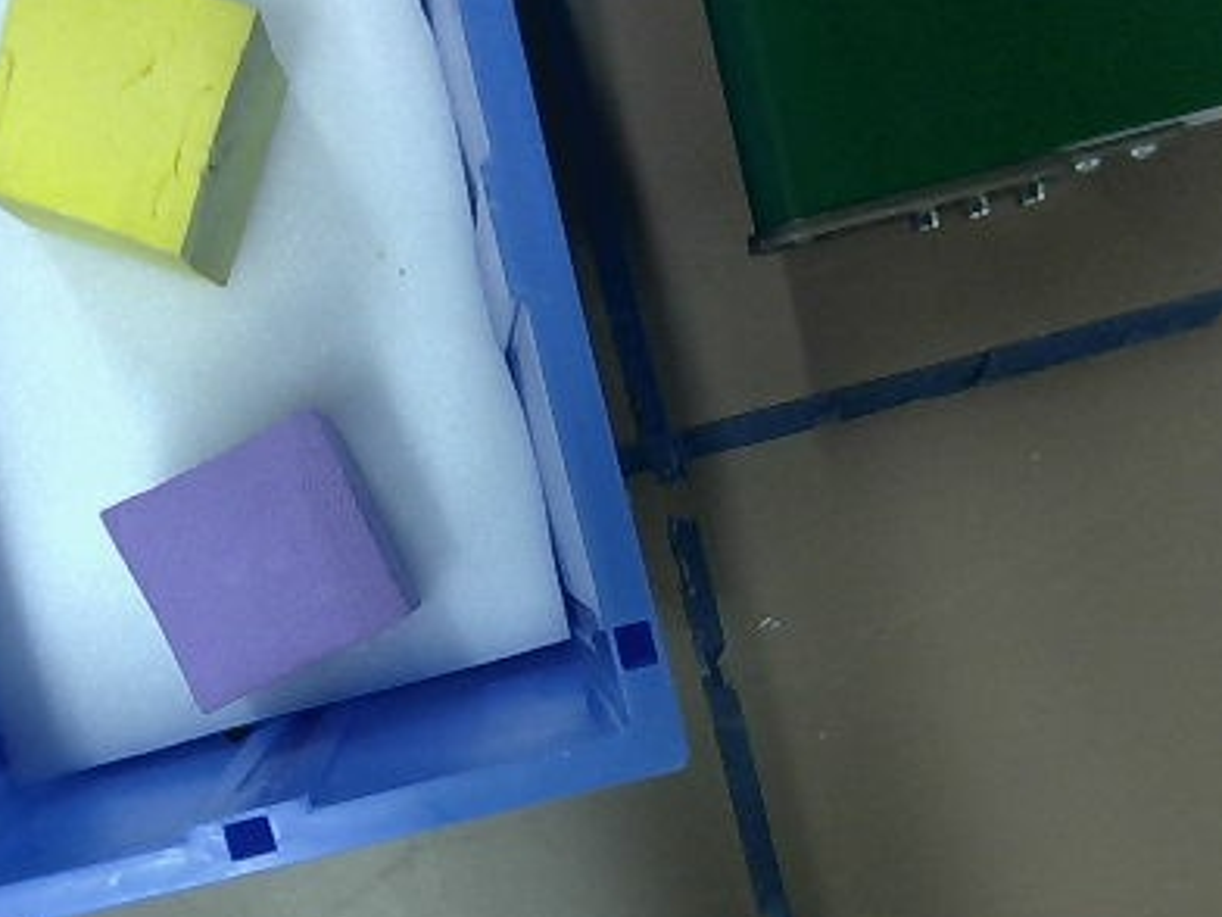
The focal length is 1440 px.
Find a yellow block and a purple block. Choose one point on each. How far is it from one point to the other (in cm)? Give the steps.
Yellow block: at (116, 110), depth ≈ 34.9 cm
Purple block: at (260, 562), depth ≈ 36.5 cm
Gap in the image plane ≈ 11.3 cm
Depth gap = 36.5 - 34.9 = 1.6 cm
Distance = √(gap in the image plane² + depth gap²) = √(11.3² + 1.6²) = 11.4 cm
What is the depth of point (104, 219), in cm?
35.1
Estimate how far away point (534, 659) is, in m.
0.427
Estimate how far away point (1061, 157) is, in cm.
37.0
